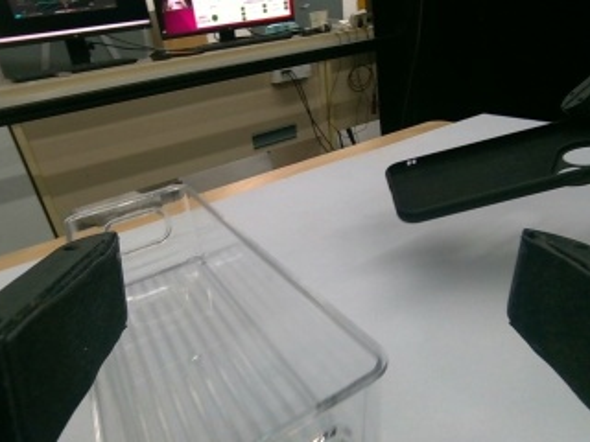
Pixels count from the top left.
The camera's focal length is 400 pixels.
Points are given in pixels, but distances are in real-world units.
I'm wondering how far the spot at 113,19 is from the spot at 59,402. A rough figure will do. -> 186 cm
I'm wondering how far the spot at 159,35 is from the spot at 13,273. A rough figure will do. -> 166 cm
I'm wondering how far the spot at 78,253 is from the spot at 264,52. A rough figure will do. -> 160 cm
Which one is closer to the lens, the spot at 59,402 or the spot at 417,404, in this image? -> The spot at 59,402
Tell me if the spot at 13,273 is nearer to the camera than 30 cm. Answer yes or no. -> No
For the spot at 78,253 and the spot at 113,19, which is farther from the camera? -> The spot at 113,19
